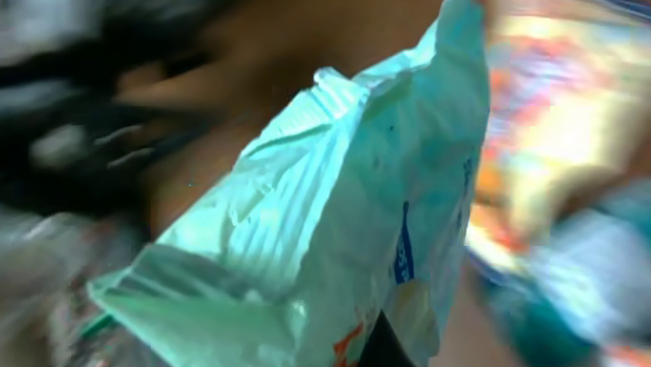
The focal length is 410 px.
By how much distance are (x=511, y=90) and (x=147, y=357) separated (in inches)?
15.49

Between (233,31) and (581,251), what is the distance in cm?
40.4

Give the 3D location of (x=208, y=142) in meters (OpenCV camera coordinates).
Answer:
(-0.129, -0.045, 0.441)

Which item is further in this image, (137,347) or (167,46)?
(137,347)

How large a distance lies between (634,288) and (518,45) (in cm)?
16.4

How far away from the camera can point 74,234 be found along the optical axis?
441mm

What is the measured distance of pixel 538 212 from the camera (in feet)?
0.896

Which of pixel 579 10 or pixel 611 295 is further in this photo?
pixel 579 10

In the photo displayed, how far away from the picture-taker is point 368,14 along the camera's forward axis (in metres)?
0.397

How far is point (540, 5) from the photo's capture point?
0.915ft

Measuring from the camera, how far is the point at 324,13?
41.9 centimetres

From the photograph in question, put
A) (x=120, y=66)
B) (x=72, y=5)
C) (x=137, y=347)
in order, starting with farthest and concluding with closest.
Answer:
(x=137, y=347), (x=120, y=66), (x=72, y=5)

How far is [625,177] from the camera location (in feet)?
0.931

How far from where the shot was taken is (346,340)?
65mm

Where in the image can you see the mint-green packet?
(336,221)

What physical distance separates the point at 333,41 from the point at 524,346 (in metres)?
0.308

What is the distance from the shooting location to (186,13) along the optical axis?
0.442 metres

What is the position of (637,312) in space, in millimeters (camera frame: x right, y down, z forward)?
(175, 72, 237)
